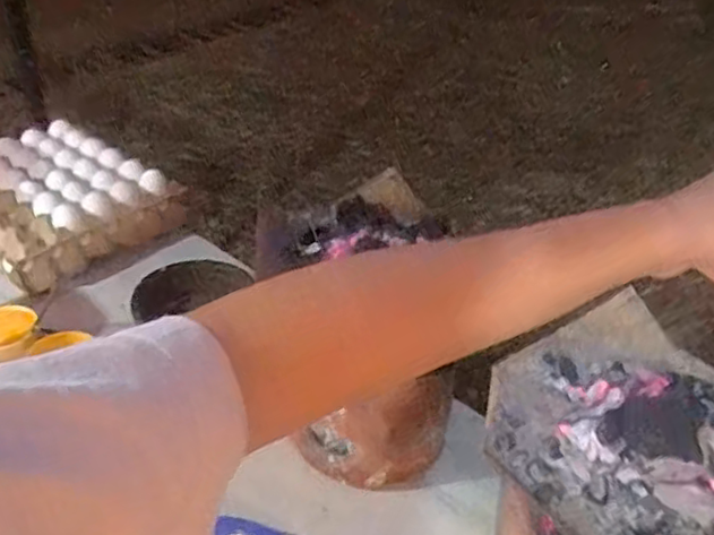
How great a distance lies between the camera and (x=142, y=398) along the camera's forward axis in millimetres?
267

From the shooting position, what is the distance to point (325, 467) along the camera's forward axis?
2.648 ft

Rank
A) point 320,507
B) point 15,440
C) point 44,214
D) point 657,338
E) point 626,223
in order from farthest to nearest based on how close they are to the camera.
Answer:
point 44,214
point 320,507
point 657,338
point 626,223
point 15,440

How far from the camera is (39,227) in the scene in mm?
1048

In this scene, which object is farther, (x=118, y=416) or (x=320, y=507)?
(x=320, y=507)

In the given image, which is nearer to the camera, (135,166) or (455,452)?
(455,452)

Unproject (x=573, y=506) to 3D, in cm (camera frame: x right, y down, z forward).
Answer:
(15.3, 17.1, 53.4)

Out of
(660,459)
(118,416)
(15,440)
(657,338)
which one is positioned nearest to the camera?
(15,440)

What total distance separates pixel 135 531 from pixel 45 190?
915 millimetres

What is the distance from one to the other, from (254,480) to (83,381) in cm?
57.9

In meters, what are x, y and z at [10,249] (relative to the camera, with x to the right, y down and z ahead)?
(-0.476, -0.023, 1.014)

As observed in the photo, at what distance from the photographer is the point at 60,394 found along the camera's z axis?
0.249 m

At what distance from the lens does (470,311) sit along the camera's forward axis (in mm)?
348

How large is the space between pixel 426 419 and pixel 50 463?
0.539m

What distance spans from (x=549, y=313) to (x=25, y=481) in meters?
0.252

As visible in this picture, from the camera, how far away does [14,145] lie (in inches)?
46.83

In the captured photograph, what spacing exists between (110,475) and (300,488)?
571 millimetres

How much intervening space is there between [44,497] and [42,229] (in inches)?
34.85

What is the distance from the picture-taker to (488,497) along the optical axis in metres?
0.793

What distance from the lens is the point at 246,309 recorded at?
318 millimetres

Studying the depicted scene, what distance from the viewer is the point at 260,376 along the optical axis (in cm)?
31.5

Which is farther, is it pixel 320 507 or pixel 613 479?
pixel 320 507

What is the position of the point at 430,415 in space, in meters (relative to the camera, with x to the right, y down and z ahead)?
(0.072, 0.149, 0.743)
